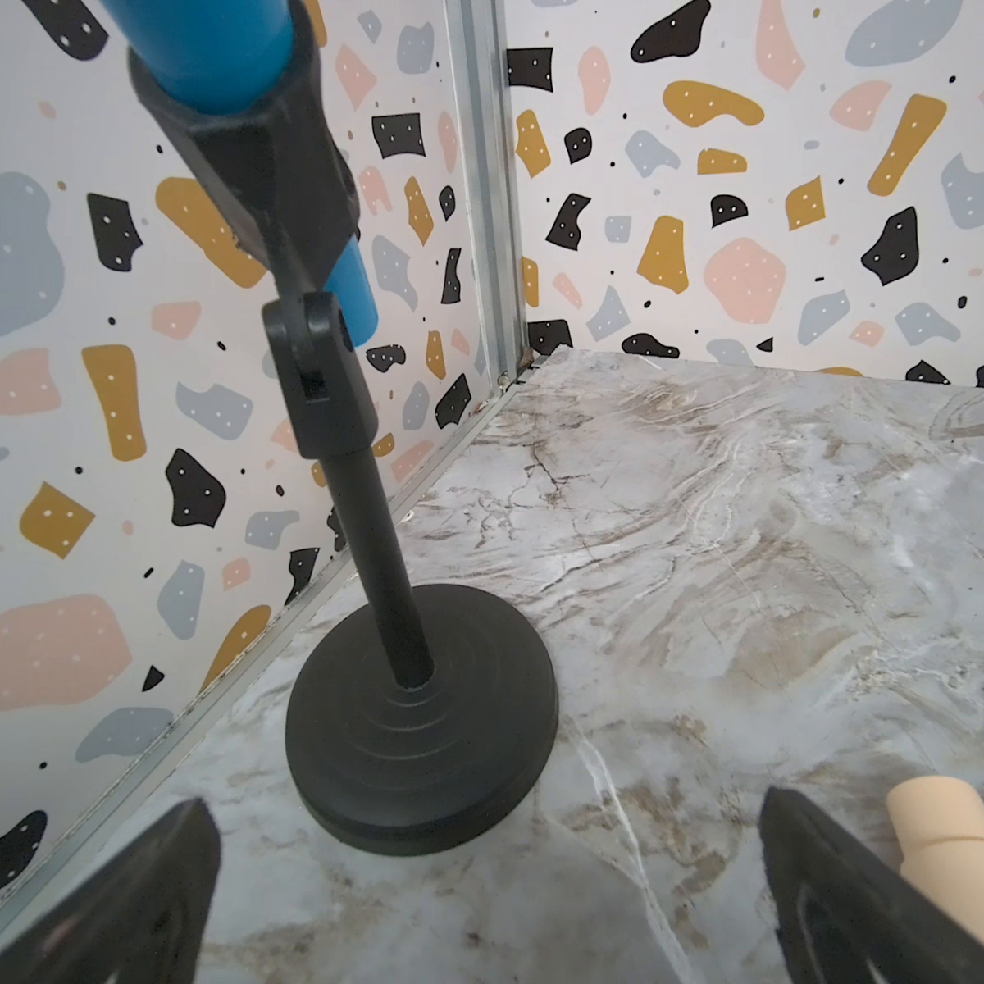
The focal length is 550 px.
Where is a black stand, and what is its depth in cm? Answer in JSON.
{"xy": [425, 699], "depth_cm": 21.9}
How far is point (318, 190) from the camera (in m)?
0.12
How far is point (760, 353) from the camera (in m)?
0.43
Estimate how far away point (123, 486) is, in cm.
25.9
